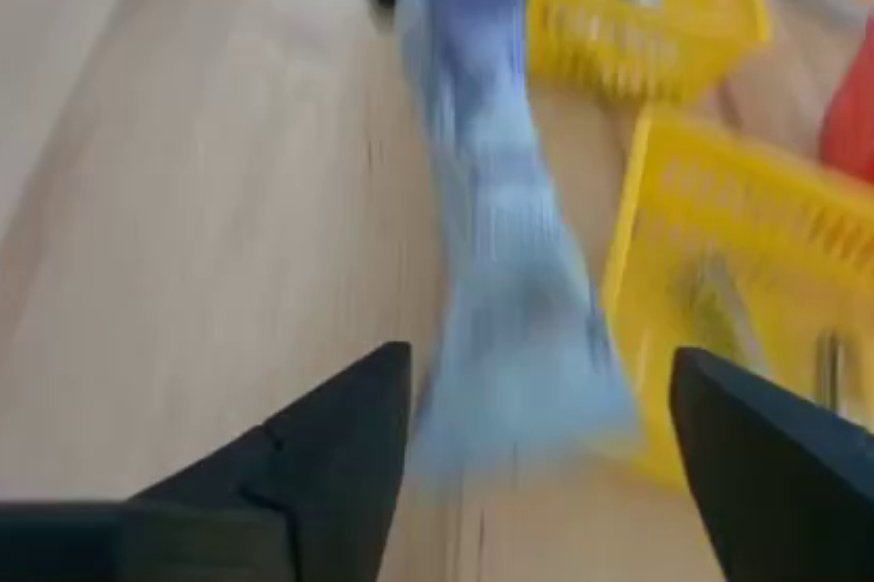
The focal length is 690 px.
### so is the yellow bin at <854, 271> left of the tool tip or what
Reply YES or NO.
NO

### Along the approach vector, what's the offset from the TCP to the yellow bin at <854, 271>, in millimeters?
About 135 mm

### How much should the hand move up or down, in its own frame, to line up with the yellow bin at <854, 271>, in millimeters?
38 mm down

